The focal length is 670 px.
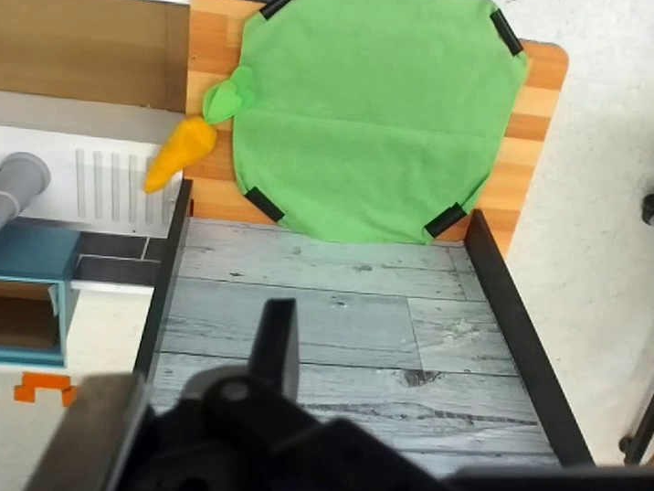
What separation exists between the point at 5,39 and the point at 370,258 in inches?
18.71

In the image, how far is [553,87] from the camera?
72.4 centimetres

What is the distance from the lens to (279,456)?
0.301ft

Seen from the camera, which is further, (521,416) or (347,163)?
(347,163)

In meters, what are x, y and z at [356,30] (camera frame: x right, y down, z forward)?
(0.031, -0.220, 0.687)

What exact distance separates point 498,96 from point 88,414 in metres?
0.67

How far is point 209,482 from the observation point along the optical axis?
0.12 m

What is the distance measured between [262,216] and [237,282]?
12.1 cm

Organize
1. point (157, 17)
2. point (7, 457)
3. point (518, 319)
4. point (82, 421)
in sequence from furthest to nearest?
point (7, 457) → point (157, 17) → point (518, 319) → point (82, 421)

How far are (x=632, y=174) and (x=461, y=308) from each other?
2.813 feet

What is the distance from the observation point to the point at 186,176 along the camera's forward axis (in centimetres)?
77.9

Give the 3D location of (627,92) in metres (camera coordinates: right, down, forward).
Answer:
(0.587, -0.299, 1.278)

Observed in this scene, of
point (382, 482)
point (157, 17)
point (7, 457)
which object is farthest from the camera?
point (7, 457)

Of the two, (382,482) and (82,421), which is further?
(82,421)

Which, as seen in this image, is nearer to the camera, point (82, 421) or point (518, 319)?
point (82, 421)

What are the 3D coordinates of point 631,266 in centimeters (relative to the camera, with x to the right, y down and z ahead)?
(69.6, 4.8, 149.1)

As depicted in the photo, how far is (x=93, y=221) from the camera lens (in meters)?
0.80

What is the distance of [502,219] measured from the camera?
0.81 metres

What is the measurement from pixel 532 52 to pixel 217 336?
43.8 centimetres

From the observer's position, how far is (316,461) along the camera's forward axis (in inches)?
3.50

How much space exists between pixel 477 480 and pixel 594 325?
5.308 ft

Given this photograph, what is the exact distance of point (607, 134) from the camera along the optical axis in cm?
132.4

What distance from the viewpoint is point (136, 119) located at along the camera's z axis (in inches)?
31.23
